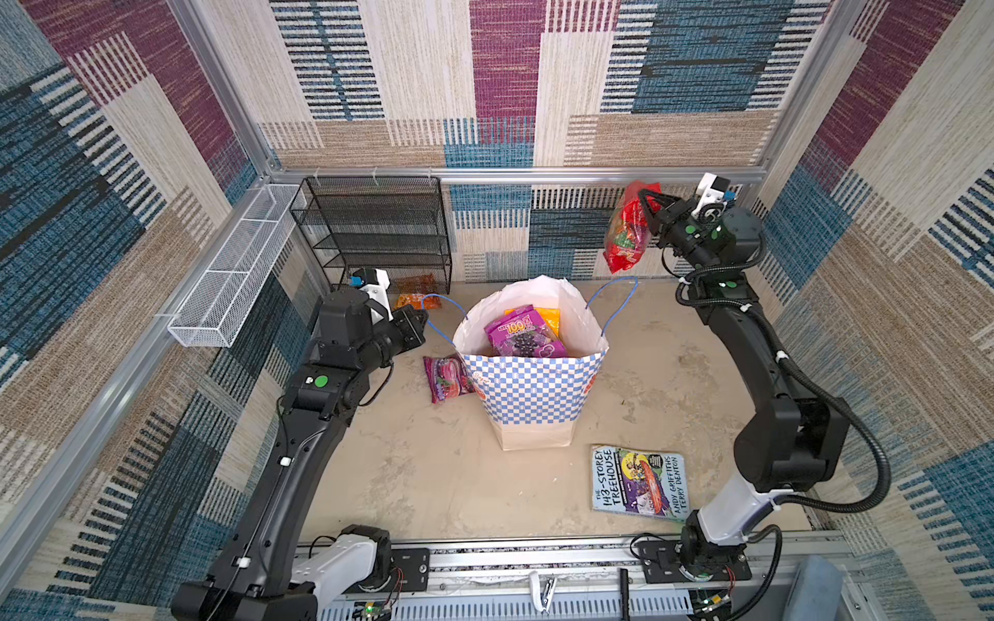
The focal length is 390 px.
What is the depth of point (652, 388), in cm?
100.4
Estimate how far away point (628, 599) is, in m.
0.714
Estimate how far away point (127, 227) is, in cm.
59.8
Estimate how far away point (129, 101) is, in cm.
60.4
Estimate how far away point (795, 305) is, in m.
0.901
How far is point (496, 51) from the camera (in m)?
0.777
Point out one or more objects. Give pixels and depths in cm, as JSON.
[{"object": "purple Fox's candy bag", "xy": [448, 379], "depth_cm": 98.0}, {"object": "black wire shelf rack", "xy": [396, 226], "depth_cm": 111.7}, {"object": "treehouse children's book", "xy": [625, 479], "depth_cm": 83.0}]
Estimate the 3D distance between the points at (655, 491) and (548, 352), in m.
0.363
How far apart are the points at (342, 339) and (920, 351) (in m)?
0.882
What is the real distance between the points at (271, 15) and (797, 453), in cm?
109.3
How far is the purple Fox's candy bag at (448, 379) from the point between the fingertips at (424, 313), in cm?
31.0
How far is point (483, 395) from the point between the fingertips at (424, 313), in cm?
20.7
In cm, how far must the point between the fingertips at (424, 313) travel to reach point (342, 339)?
22.7
